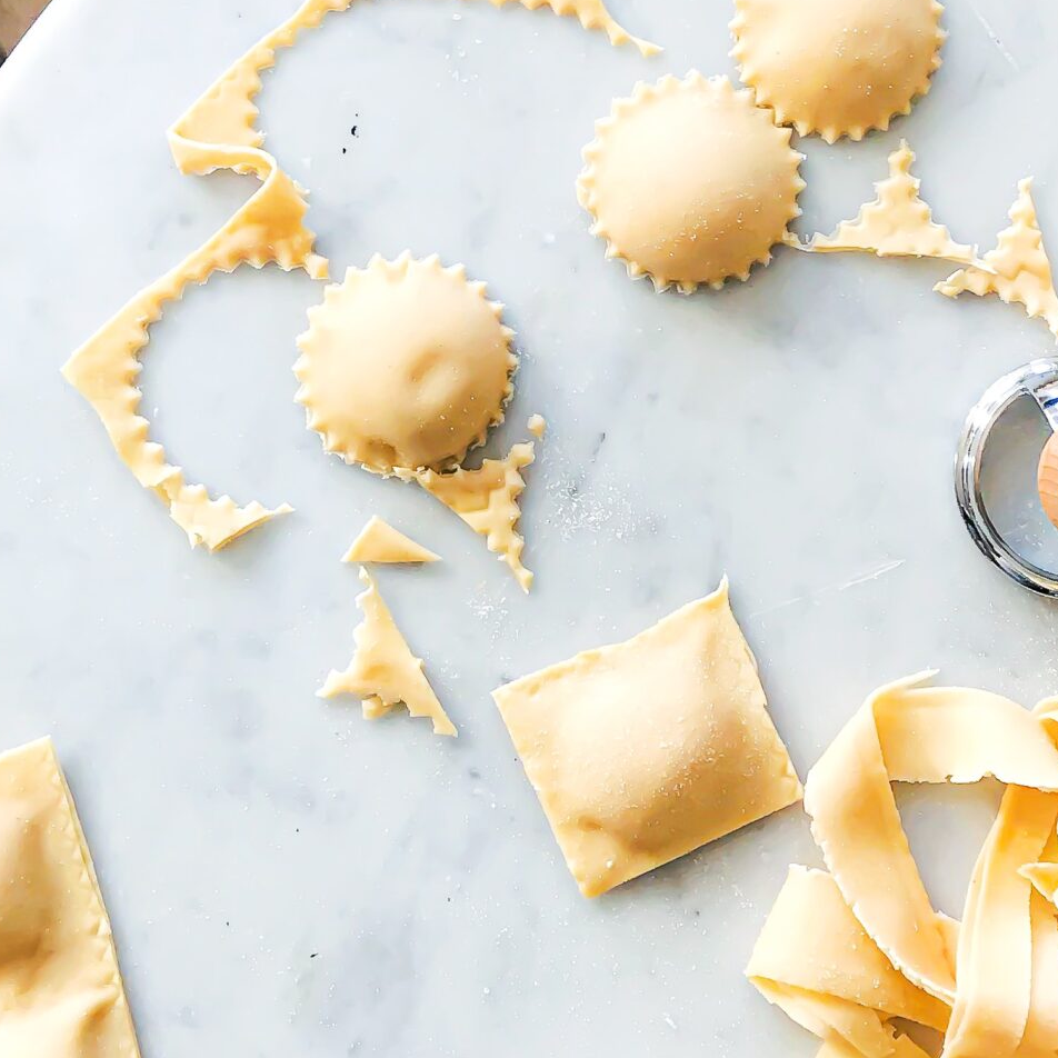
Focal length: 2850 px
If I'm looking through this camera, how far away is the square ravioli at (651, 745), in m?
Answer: 0.802 m
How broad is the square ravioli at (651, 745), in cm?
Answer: 6.5 cm
